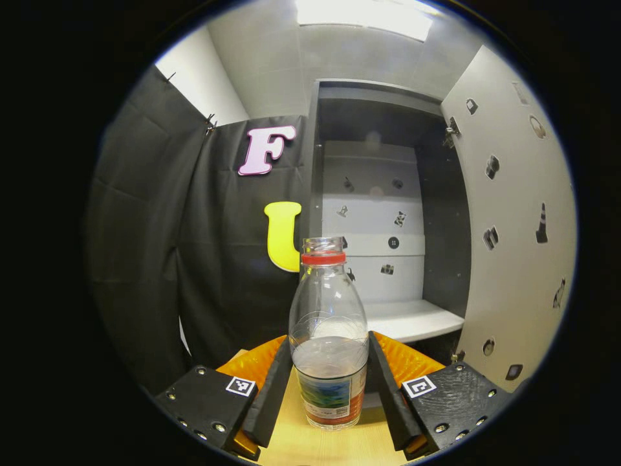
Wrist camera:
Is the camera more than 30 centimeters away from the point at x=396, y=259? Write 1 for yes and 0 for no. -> 1
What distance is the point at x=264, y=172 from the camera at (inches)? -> 36.4
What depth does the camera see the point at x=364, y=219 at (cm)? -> 65.2
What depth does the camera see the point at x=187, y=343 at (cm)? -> 82.4
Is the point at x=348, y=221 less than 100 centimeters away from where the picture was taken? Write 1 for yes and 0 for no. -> 1
